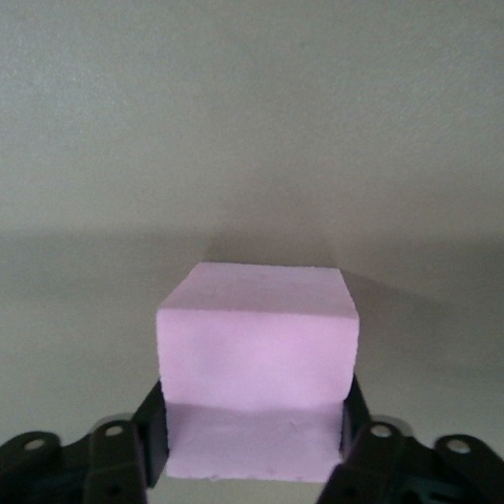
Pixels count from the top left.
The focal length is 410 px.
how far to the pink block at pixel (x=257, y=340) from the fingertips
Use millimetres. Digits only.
51
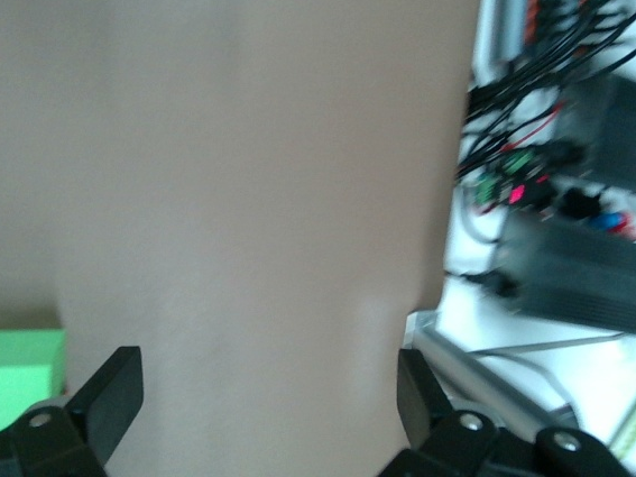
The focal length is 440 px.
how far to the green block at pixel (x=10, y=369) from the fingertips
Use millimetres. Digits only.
249
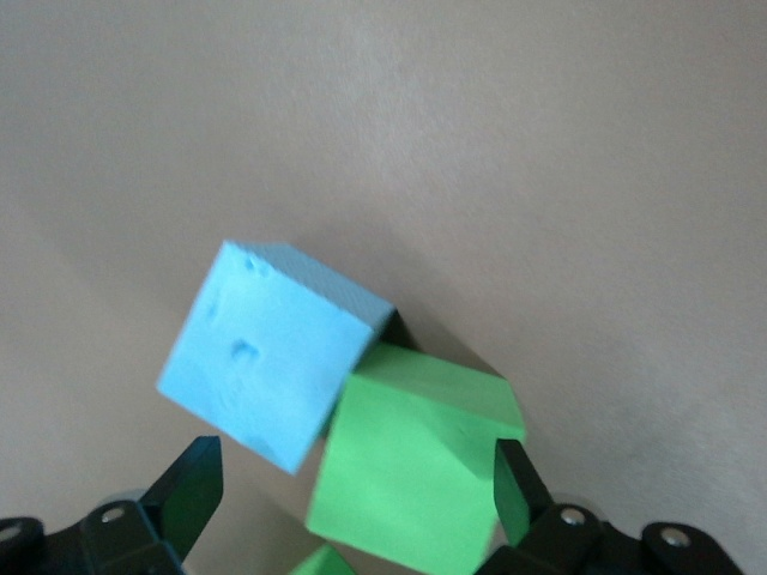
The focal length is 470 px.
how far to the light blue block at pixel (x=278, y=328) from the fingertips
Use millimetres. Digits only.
57
